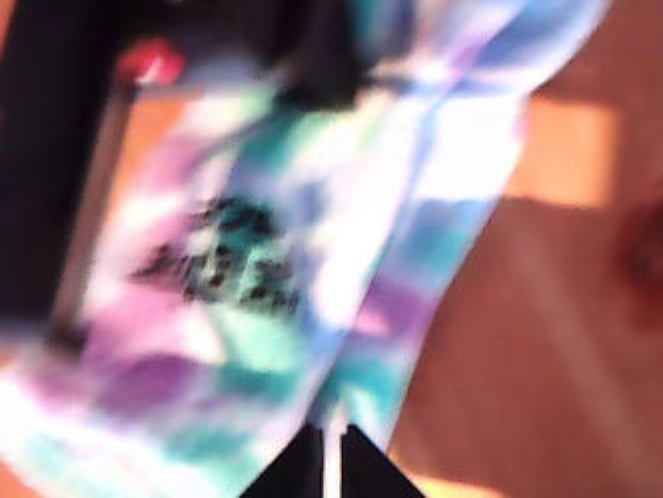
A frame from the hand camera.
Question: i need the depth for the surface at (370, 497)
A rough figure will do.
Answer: 0.11 m

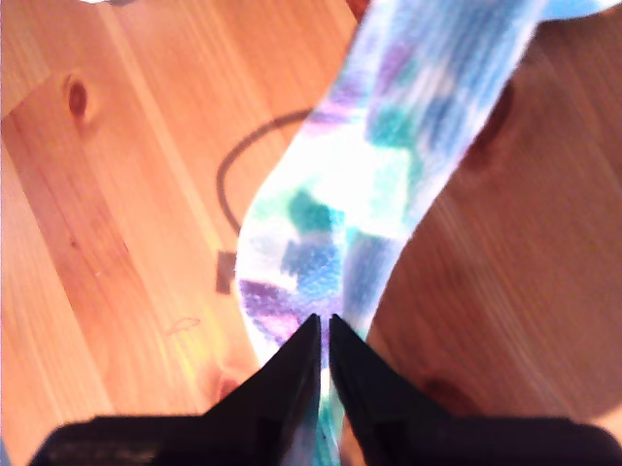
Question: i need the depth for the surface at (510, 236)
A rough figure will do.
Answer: 0.15 m

